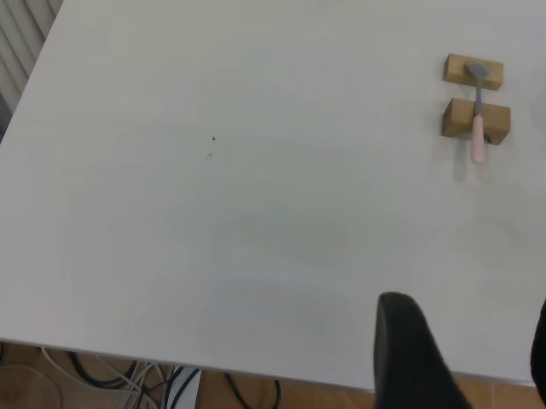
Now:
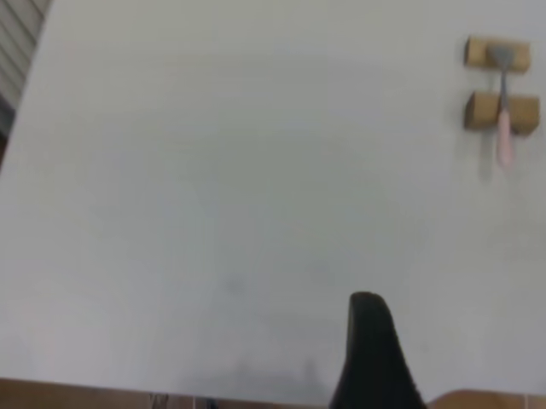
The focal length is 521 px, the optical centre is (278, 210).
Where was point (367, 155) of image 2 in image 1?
[351, 150]
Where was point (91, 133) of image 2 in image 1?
[91, 115]
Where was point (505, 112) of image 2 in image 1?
[479, 116]
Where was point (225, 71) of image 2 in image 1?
[223, 69]
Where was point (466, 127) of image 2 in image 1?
[442, 133]
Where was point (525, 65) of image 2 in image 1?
[499, 82]
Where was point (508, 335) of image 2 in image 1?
[479, 319]
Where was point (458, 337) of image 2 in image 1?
[432, 319]
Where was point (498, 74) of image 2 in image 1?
[474, 88]
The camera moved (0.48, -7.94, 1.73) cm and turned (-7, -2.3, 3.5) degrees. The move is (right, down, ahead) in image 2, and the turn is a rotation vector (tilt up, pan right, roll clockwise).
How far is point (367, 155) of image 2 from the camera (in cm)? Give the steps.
In image 1: (351, 150)
Lens distortion: small
Corrected for the turn = (351, 150) rotated by (7, 2.3, -3.5) degrees = (368, 79)
Disparity in y = 79 - 155 = -76 px
Pixels from centre = 79 - 210 = -131 px
Depth = (focal length × move down - pixels from centre × move ahead) / disparity = (521 × (-7.94) - (-131) × 1.73) / (-76) = (-4136.74 - (-226.63)) / (-76) = -3910.11 / (-76) = 51.4 cm
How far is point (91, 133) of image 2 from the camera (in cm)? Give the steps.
In image 1: (91, 115)
Lens distortion: small
Corrected for the turn = (91, 115) rotated by (7, 2.3, -3.5) degrees = (102, 61)
Disparity in y = 61 - 133 = -72 px
Pixels from centre = 61 - 210 = -149 px
Depth = (focal length × move down - pixels from centre × move ahead) / disparity = (521 × (-7.94) - (-149) × 1.73) / (-72) = (-4136.74 - (-257.77)) / (-72) = -3878.97 / (-72) = 53.9 cm
